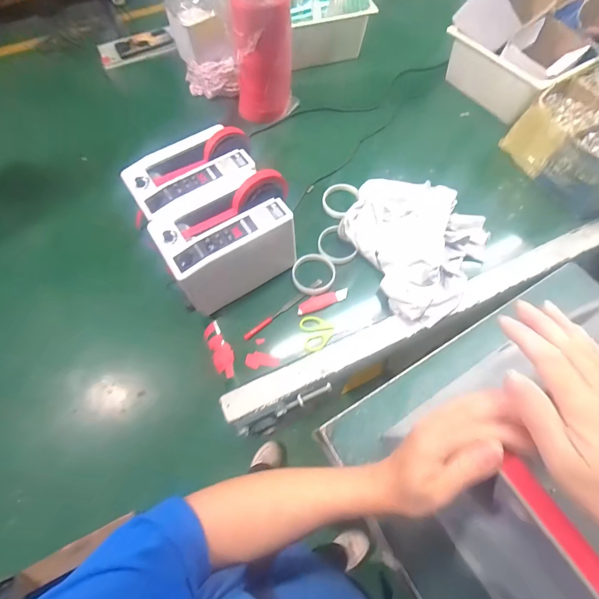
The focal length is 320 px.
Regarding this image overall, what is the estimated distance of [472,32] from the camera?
73.8 cm

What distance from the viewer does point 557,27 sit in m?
0.706

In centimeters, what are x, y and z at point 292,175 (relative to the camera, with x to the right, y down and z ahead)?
(-1.8, -33.5, 85.3)

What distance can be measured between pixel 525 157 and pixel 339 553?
1.237 meters

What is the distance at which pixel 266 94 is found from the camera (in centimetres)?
76.0

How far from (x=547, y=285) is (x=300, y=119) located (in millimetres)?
670

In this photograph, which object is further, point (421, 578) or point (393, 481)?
point (421, 578)

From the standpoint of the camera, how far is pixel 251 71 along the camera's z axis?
0.704 meters

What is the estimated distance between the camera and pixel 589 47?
68.2cm

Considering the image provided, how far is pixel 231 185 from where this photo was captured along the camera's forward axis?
0.551 meters

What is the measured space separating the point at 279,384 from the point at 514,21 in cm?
91.0

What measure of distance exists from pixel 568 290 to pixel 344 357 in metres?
0.459

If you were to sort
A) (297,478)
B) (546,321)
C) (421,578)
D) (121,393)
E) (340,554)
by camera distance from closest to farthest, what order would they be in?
(546,321)
(297,478)
(421,578)
(340,554)
(121,393)

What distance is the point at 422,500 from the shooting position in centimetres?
23.0

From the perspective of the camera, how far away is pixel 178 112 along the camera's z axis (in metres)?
1.071

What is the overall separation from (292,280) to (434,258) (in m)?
0.266

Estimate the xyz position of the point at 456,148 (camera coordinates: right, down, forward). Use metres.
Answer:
(0.372, -0.357, 0.747)

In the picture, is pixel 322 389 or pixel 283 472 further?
pixel 322 389

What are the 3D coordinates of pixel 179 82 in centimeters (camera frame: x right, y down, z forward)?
(-39.1, -70.6, 102.3)

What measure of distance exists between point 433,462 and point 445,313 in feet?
1.257

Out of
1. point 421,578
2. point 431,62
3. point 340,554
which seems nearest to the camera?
point 421,578

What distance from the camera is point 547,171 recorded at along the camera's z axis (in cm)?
67.0

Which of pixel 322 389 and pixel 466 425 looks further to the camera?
pixel 322 389
